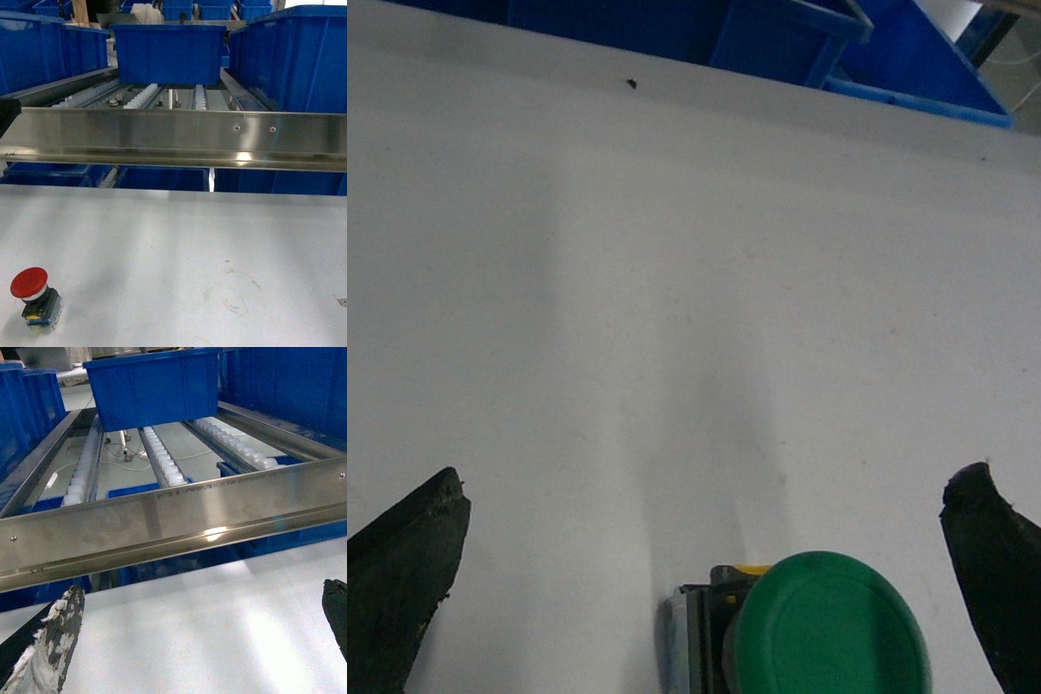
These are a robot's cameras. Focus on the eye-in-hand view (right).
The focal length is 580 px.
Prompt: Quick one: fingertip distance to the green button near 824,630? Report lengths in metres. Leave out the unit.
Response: 0.031

